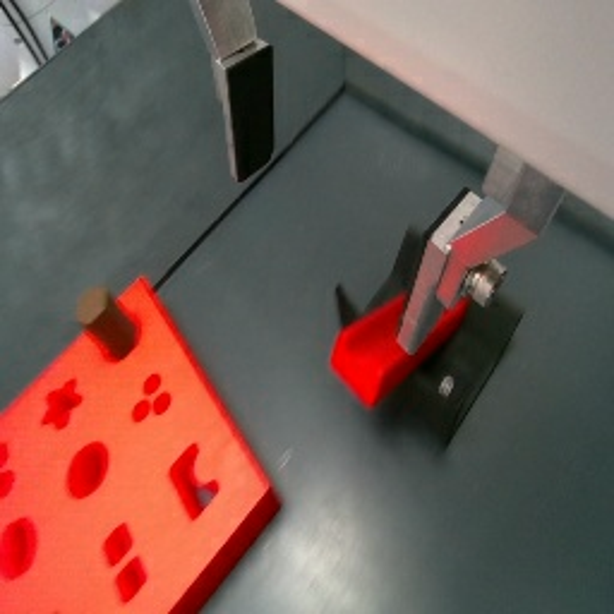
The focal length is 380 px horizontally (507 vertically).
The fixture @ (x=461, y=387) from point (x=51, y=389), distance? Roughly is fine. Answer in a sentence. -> Taking depth into account, the fixture @ (x=461, y=387) and point (x=51, y=389) are 0.39 meters apart.
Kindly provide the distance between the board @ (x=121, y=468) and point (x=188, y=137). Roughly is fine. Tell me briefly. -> Straight-line distance, the board @ (x=121, y=468) to point (x=188, y=137): 0.29 meters.
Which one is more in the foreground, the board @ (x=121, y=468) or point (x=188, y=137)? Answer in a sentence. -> Comparing how far the board @ (x=121, y=468) and point (x=188, y=137) are from the camera, the nearer is the board @ (x=121, y=468).
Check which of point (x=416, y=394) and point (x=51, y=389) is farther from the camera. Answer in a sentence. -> Seen from the camera, of point (x=416, y=394) and point (x=51, y=389) the further one is point (x=51, y=389).
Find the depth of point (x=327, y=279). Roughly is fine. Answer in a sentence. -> From the lens, point (x=327, y=279) is about 0.42 meters away.
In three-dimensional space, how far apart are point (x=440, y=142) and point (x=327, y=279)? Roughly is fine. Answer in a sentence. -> The distance of point (x=440, y=142) from point (x=327, y=279) is about 0.20 meters.
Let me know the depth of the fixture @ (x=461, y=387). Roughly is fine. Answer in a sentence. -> The fixture @ (x=461, y=387) is at a depth of 0.33 meters.
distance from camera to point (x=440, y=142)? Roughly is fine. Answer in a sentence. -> The scene depth at point (x=440, y=142) is 0.46 meters.
